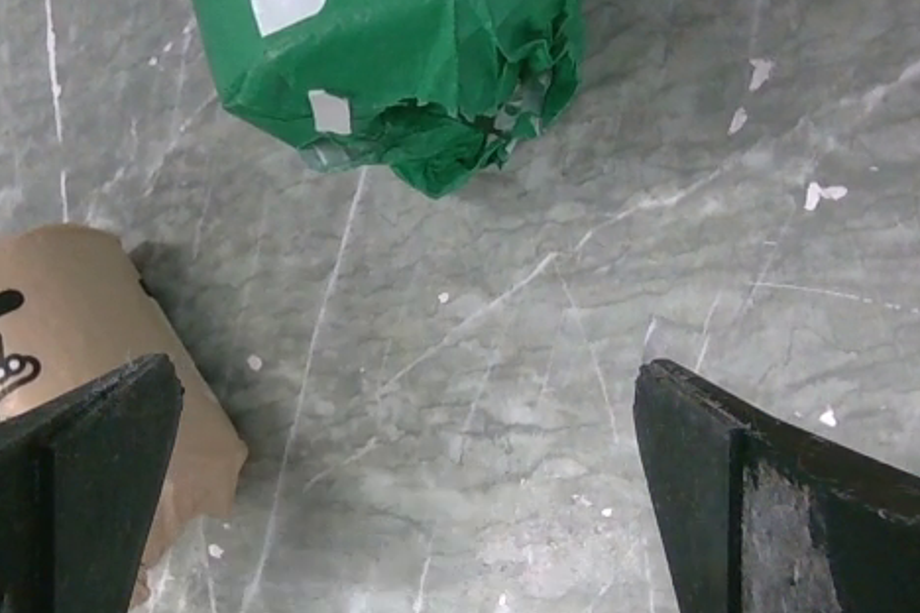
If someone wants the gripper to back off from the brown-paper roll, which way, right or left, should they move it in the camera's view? Right
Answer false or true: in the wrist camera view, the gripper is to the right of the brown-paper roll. True
